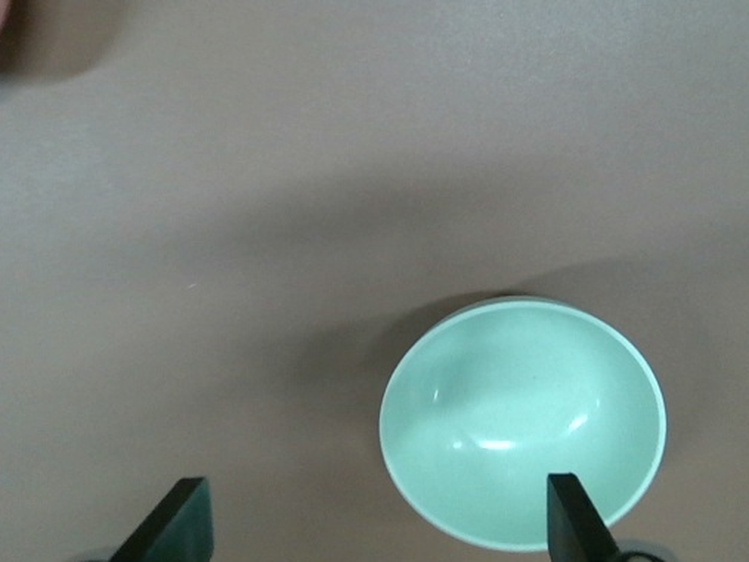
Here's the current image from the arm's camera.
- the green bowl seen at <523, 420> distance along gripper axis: 6 in
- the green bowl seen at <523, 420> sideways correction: right: 3 in
